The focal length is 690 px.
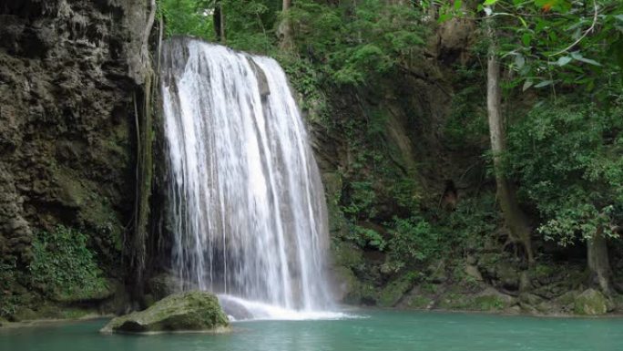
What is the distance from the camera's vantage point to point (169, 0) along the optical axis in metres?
23.3

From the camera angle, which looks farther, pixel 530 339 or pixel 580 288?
pixel 580 288

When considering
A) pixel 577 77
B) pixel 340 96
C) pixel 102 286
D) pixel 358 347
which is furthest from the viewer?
pixel 340 96

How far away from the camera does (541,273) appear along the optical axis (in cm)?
1554

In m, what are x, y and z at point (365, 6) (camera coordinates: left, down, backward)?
(-1.51, -4.70, -19.17)

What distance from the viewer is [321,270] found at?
15398 mm

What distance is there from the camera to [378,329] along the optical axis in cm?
1076

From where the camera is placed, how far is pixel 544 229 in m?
14.2

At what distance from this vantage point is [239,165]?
14586mm

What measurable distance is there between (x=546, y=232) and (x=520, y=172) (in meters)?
2.01

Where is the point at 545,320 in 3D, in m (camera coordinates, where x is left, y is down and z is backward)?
(-4.39, 2.72, -12.90)

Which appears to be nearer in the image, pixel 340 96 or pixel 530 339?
pixel 530 339

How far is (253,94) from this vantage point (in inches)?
626

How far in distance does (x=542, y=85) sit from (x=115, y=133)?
11.8 metres

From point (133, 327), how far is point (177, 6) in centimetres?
1626

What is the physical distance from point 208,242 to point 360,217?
5.39 meters

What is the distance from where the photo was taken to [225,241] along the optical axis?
44.5 ft

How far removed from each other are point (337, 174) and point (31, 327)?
876 cm

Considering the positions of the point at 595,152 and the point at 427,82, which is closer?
the point at 595,152

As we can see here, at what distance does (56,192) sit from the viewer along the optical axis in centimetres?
1275

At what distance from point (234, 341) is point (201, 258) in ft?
15.7

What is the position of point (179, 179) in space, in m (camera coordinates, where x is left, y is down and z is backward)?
(2.61, 0.07, -13.62)

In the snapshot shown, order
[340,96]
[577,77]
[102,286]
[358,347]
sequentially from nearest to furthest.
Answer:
1. [577,77]
2. [358,347]
3. [102,286]
4. [340,96]
